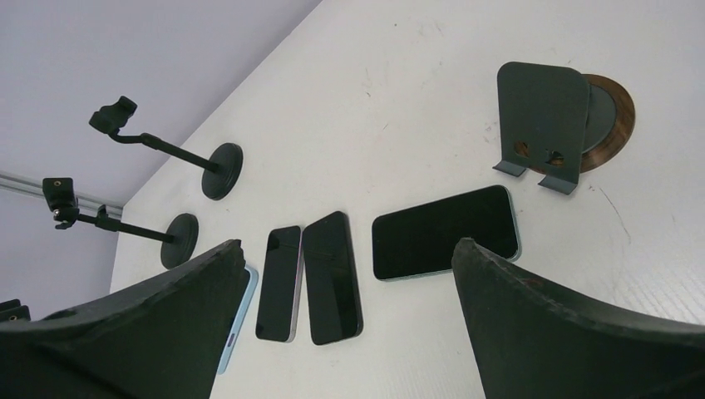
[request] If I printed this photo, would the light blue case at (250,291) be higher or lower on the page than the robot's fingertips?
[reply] lower
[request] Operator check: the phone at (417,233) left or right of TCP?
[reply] right
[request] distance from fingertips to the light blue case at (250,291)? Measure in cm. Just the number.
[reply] 40.2
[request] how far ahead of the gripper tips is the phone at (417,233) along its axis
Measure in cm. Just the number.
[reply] 12.7
